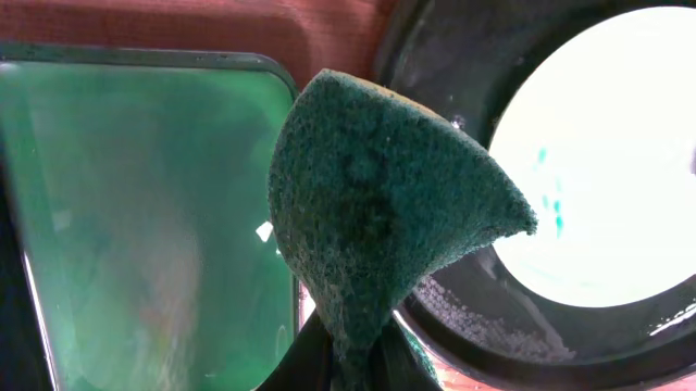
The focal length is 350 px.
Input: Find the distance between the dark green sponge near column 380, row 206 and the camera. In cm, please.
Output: 7.4 cm
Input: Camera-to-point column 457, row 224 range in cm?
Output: 7.8 cm
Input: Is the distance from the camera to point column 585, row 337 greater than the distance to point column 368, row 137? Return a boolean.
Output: True
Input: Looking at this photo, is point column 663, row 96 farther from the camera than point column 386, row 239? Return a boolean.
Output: True
